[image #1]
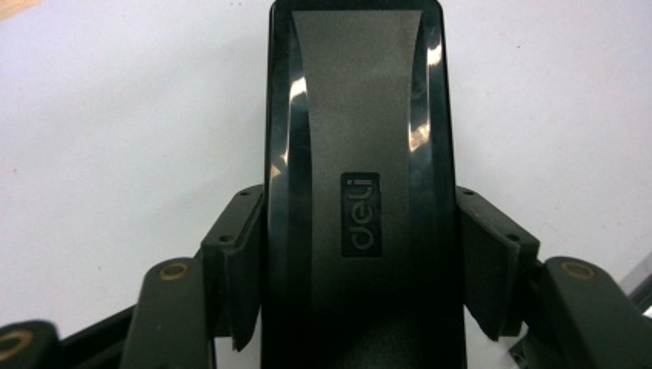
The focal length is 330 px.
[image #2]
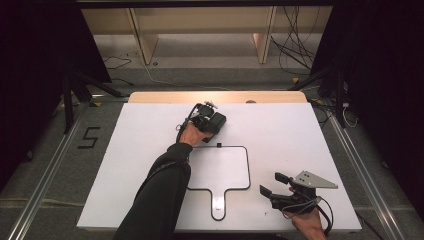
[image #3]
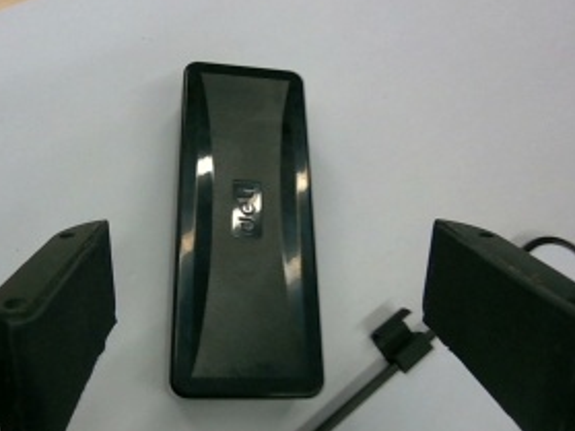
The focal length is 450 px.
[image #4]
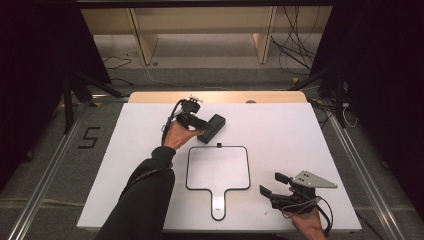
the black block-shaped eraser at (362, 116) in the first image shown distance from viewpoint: 0.083 meters
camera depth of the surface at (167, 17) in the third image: 0.217 meters
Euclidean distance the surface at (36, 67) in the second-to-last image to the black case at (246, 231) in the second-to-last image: 0.126 meters
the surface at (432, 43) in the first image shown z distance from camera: 0.086 meters
